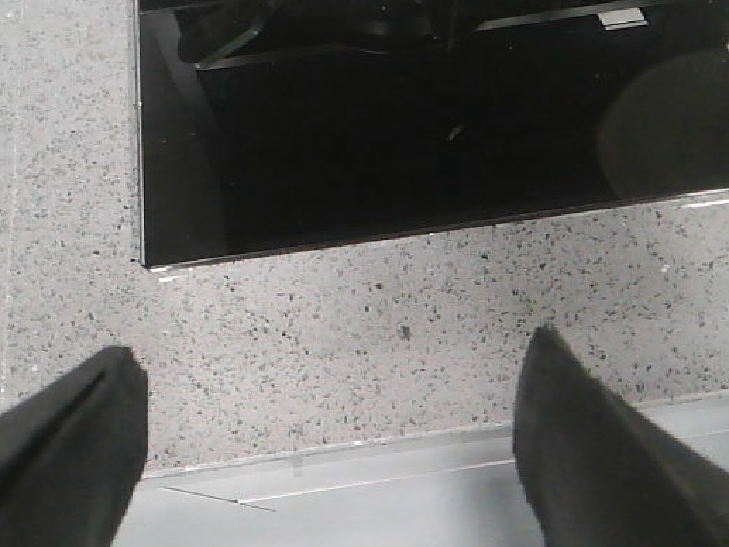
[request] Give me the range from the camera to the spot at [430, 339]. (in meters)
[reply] Approximately 0.292 m.
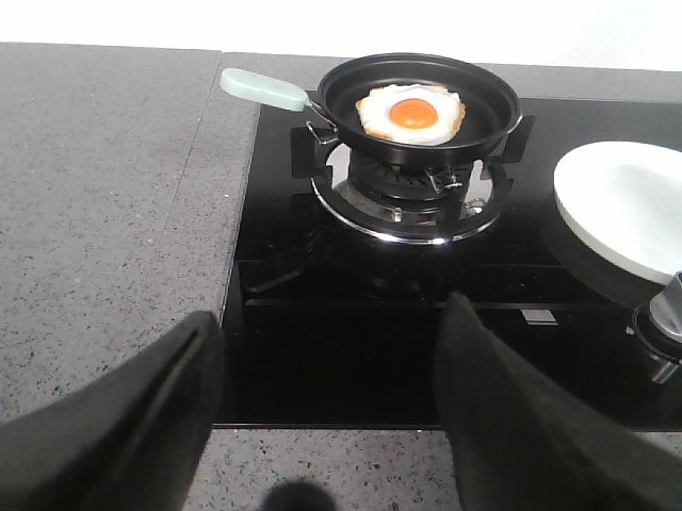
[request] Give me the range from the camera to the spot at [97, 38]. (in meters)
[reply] Approximately 0.676 m.
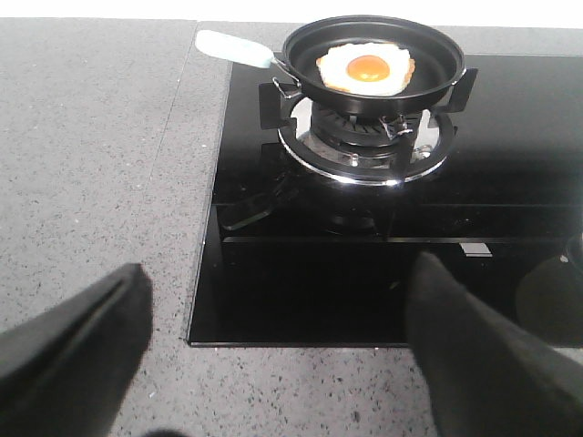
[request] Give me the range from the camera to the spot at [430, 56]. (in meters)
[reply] Approximately 0.443 m.
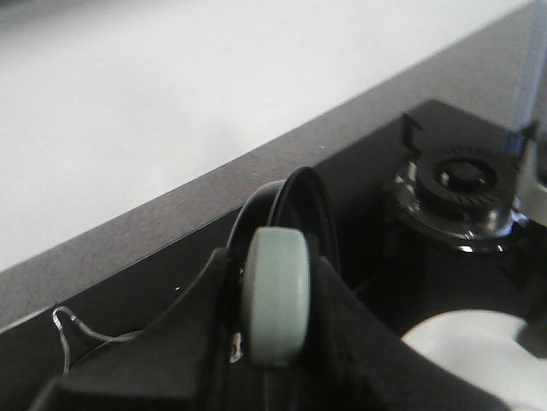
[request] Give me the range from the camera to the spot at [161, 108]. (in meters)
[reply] Approximately 0.544 m.
